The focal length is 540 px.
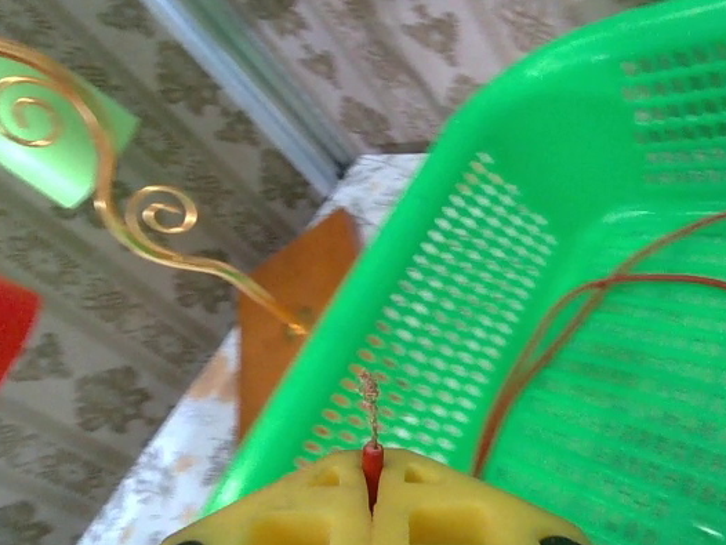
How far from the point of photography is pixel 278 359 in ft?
1.245

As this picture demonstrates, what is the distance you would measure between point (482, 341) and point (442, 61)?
22.2cm

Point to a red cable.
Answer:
(371, 461)

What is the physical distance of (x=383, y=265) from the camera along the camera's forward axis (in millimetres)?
237

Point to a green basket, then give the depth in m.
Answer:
(567, 122), 0.264 m

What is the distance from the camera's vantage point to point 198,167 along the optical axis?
519 mm

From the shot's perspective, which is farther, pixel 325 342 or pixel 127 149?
pixel 127 149

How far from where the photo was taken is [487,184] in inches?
10.48

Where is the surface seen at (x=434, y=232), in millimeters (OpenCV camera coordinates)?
(33, -18, 249)

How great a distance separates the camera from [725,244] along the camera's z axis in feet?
0.799

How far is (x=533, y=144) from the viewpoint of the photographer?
26.9 cm

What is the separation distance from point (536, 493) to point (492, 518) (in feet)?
0.599

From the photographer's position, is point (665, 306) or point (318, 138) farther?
point (318, 138)

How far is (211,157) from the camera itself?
52.6cm

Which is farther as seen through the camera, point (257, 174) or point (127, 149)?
point (257, 174)

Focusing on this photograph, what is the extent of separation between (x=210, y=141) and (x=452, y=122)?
1.057 feet

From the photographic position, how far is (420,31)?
1.227ft

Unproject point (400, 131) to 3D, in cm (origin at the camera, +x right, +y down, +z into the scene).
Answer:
(3.5, -12.9, 49.3)

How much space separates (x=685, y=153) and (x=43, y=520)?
571mm
